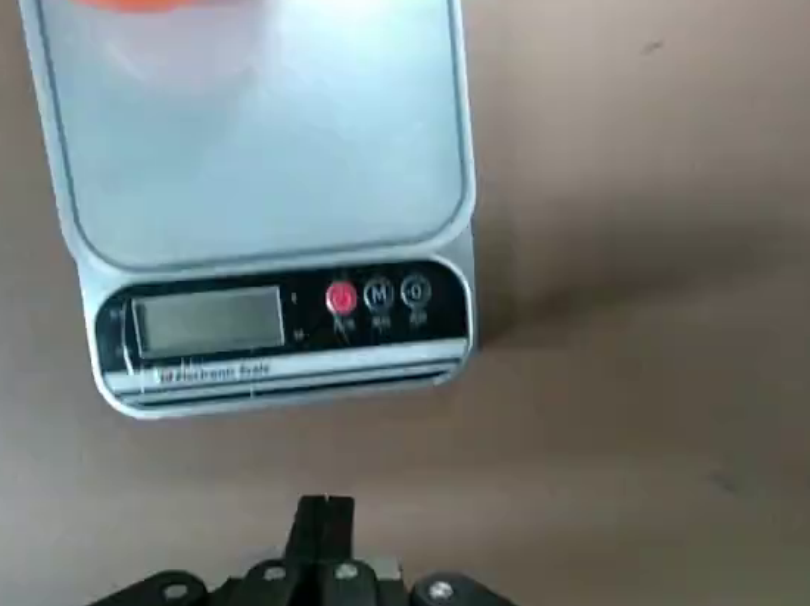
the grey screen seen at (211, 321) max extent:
54 millimeters
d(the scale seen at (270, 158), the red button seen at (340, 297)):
57 millimeters
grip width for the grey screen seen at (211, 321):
24 millimeters
